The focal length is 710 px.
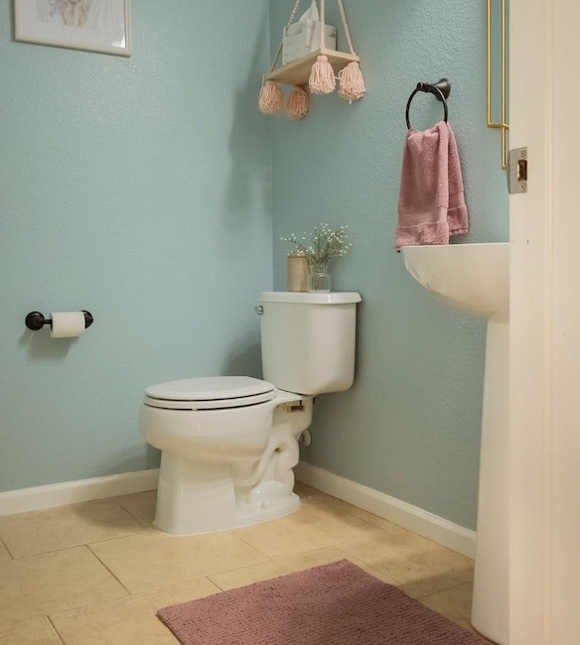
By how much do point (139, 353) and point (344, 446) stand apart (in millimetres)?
851

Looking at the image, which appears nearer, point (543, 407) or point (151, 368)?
point (543, 407)

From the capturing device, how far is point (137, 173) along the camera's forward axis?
2.66m

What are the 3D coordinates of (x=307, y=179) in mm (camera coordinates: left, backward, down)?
(-67, -2715, -552)

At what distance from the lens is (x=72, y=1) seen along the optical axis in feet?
8.23

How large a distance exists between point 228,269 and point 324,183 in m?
0.54

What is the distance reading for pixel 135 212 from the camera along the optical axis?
2.66 metres

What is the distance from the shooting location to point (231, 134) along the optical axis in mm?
2857

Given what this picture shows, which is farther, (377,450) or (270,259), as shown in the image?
(270,259)

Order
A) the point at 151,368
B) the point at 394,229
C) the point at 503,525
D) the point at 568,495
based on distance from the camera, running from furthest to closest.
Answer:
the point at 151,368, the point at 394,229, the point at 503,525, the point at 568,495

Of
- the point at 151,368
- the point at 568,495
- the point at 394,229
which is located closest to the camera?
the point at 568,495

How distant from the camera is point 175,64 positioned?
2.72 meters

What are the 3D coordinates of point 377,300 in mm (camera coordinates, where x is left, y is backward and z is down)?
(-298, -2389, -76)

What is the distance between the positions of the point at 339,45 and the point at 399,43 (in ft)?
1.07

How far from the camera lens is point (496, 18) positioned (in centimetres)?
188

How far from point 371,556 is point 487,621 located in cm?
52

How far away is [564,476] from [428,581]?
34.6 inches

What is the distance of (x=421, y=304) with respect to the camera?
2.20 metres

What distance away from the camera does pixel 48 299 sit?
8.25 feet

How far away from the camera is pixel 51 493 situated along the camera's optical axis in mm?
2536

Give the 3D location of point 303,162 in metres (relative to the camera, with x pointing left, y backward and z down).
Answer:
(-0.05, -2.73, -0.62)

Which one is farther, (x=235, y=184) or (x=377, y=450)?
(x=235, y=184)

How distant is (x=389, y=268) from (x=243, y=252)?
0.78 metres
